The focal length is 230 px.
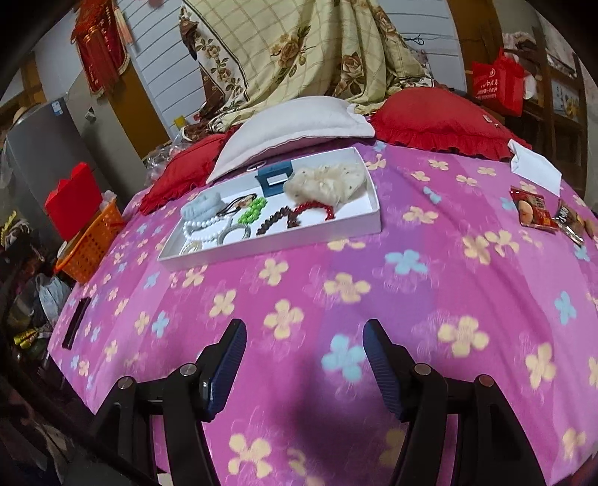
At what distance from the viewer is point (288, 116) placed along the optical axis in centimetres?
46.8

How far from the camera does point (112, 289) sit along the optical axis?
397 mm

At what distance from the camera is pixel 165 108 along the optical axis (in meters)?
0.993

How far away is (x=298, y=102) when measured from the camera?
50.0 centimetres

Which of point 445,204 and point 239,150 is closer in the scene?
point 445,204

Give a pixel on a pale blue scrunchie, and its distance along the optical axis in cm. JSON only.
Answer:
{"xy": [200, 205], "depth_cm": 39.1}

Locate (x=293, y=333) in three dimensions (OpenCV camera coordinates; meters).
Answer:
(-0.007, 0.063, 0.211)

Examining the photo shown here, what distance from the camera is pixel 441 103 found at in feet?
1.106

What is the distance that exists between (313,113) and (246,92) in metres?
0.674

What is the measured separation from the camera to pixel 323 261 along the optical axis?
0.851 ft

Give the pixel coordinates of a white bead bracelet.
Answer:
(203, 226)

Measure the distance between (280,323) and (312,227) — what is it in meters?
0.111

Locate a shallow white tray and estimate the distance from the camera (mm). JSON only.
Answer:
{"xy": [358, 224], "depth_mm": 252}

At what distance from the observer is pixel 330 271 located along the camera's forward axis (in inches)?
9.70

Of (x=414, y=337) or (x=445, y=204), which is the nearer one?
(x=414, y=337)

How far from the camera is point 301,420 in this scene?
0.502ft

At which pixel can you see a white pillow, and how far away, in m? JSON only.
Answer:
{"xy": [295, 123], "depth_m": 0.455}

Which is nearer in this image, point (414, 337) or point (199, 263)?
point (414, 337)

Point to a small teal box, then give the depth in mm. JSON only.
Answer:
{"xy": [274, 179], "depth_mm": 390}

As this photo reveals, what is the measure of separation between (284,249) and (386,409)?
21.5cm

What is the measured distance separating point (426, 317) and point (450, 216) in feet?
0.460

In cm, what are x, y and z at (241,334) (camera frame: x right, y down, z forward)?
(-2.8, 3.3, 10.4)

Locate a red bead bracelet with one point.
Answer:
[317, 209]
